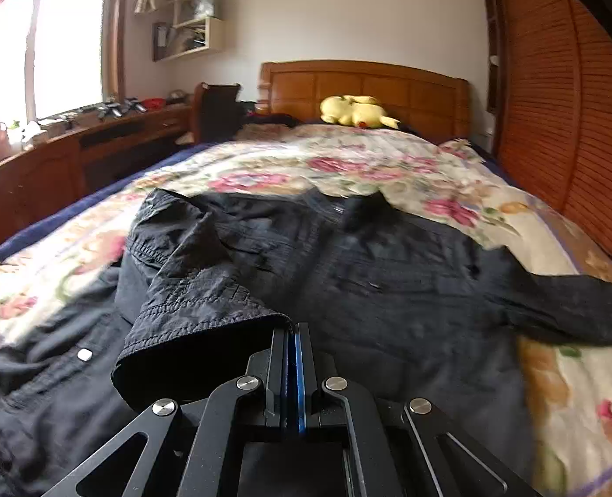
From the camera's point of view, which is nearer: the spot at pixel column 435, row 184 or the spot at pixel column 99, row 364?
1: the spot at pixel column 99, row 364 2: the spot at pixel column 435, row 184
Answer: 1: the spot at pixel column 99, row 364
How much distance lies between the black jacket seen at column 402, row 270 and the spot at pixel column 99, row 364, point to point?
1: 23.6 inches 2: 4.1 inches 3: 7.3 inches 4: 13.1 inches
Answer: 4: 13.1 inches
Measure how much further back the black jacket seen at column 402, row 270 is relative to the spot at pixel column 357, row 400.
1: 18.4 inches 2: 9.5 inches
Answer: 2: 9.5 inches
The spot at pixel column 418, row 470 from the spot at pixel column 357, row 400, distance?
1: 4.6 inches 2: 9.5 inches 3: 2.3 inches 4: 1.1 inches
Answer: 4: 1.1 inches
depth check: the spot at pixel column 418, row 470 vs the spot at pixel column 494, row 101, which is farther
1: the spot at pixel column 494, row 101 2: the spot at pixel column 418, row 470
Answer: 1: the spot at pixel column 494, row 101
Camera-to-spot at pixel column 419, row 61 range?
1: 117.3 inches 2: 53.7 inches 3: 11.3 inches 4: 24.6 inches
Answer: 2: 53.7 inches
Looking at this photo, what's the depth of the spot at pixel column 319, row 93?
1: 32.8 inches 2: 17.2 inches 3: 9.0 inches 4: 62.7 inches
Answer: 4: 62.7 inches
